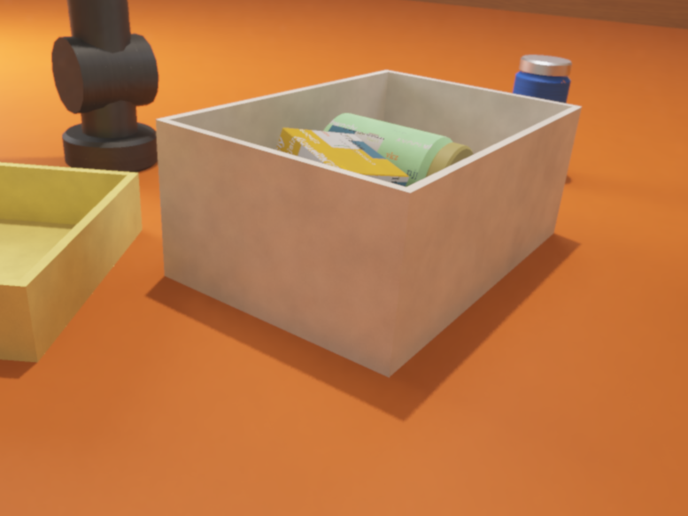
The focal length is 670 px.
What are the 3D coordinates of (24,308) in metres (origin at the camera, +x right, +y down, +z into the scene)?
(-0.183, 0.029, 0.385)

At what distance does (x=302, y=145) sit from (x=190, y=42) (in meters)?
1.17

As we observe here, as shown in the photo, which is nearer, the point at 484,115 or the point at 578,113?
the point at 578,113

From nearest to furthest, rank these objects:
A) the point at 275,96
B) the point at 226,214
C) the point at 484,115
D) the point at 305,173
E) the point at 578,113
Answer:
the point at 305,173
the point at 226,214
the point at 275,96
the point at 578,113
the point at 484,115

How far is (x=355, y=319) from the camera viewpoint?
0.41 m

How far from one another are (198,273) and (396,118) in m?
0.30

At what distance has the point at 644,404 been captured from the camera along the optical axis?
404mm

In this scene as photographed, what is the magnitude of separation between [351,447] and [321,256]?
117 mm

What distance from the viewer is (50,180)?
559 millimetres

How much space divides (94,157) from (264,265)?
0.33m

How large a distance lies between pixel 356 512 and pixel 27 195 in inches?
16.06

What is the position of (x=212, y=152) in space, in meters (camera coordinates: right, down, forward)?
(-0.085, -0.068, 0.435)

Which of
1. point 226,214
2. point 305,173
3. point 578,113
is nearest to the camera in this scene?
point 305,173

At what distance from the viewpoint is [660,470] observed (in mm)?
353

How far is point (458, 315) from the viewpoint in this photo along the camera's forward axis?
0.48 meters

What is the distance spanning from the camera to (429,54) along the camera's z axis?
5.179 ft

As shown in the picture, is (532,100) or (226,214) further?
(532,100)

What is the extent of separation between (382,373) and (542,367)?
10.5 centimetres

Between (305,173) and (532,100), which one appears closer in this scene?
(305,173)

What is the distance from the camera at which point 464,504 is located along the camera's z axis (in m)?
0.32

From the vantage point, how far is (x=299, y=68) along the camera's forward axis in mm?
1309

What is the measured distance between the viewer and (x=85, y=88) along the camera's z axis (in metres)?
0.65

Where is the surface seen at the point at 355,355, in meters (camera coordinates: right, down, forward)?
(0.007, 0.061, 0.421)
